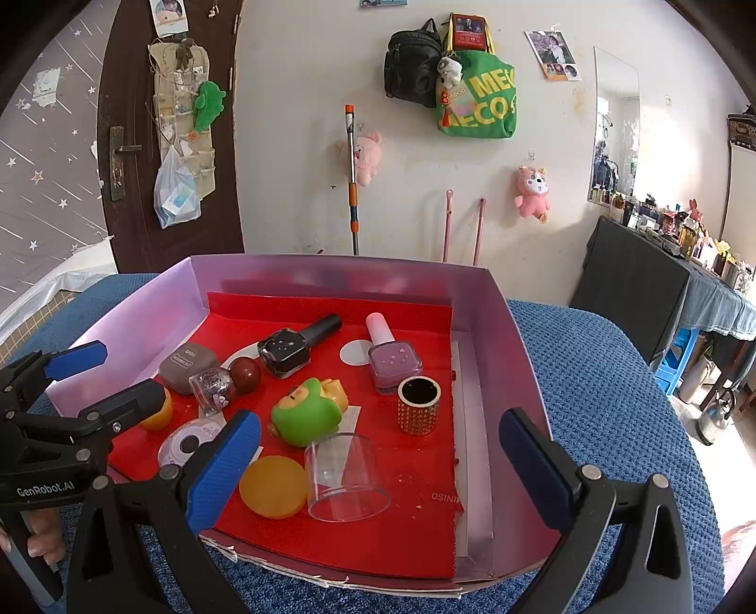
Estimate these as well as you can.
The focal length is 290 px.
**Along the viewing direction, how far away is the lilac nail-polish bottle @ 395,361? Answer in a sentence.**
The distance between the lens and the lilac nail-polish bottle @ 395,361 is 0.203 m.

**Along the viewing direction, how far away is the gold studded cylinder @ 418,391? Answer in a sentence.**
The distance between the lens and the gold studded cylinder @ 418,391 is 0.175 m.

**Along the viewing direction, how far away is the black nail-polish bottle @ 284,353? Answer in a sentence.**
The distance between the lens and the black nail-polish bottle @ 284,353 is 0.213 m.

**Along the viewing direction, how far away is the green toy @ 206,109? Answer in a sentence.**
The distance between the lens and the green toy @ 206,109 is 0.741 m.

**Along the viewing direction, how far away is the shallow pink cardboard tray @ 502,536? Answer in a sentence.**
The distance between the lens and the shallow pink cardboard tray @ 502,536 is 0.105 m.

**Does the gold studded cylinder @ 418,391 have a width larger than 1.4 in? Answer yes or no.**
no

